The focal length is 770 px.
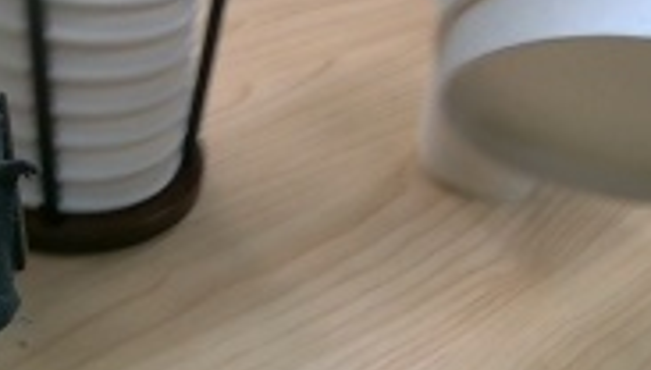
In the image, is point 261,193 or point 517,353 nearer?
point 517,353

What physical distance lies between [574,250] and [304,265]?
12.4cm

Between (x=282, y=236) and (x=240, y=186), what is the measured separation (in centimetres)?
3.5

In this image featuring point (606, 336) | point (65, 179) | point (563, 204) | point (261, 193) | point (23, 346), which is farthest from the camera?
point (563, 204)

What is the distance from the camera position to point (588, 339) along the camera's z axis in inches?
11.88

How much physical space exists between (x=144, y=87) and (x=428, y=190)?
5.94 inches

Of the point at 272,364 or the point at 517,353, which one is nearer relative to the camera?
the point at 272,364

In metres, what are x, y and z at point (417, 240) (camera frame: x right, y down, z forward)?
(0.039, 0.023, 0.332)

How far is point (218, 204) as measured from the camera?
326 millimetres

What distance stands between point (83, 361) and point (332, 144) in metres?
0.17

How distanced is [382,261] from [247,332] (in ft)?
0.23

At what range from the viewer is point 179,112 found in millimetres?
297

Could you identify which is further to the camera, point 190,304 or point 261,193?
point 261,193

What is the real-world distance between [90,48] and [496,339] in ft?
0.58

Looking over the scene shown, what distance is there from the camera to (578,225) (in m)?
0.36

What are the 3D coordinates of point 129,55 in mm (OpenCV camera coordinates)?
(-67, -44, 258)

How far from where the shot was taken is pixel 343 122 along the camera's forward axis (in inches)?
15.69

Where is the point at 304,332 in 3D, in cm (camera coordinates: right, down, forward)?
(-0.8, 5.2, 27.9)

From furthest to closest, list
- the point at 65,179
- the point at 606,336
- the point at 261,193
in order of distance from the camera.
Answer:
1. the point at 261,193
2. the point at 606,336
3. the point at 65,179

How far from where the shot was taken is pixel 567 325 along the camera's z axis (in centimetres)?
30.6

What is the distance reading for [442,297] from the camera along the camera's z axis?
306mm

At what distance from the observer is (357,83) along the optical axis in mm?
435

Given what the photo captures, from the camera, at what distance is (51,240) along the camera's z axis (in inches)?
11.03
